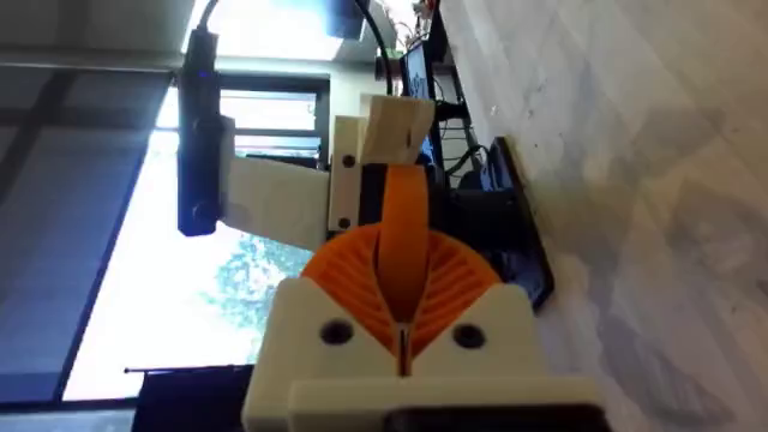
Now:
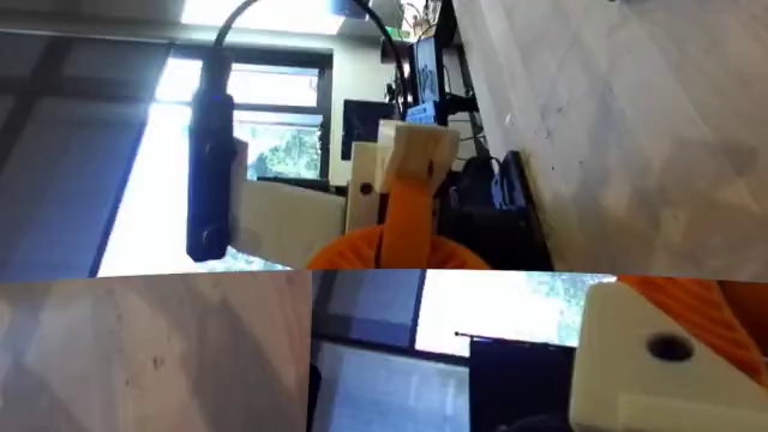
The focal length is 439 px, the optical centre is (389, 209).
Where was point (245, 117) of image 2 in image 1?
[244, 141]
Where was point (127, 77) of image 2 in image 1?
[128, 106]
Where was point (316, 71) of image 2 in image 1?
[313, 95]
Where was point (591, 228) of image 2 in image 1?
[574, 196]
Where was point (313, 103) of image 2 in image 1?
[311, 127]
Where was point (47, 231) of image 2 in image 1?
[47, 258]
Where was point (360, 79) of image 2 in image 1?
[356, 101]
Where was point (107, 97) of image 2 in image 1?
[108, 126]
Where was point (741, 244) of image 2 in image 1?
[709, 177]
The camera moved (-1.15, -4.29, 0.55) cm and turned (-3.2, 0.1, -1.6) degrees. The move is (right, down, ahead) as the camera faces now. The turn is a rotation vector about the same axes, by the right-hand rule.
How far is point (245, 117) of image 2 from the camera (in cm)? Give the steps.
In image 1: (244, 141)
Lens distortion: small
With the camera's turn undone = (244, 141) rotated by (3.2, -0.1, 1.6) degrees = (244, 112)
Shift in y = 112 - 117 = -5 px, too small to triangulate
Depth ≈ 403.5 cm
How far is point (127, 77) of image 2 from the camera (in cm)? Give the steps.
In image 1: (128, 106)
Lens distortion: small
With the camera's turn undone = (128, 106) rotated by (3.2, -0.1, 1.6) degrees = (126, 72)
Shift in y = 72 - 77 = -5 px, too small to triangulate
Depth ≈ 376.0 cm
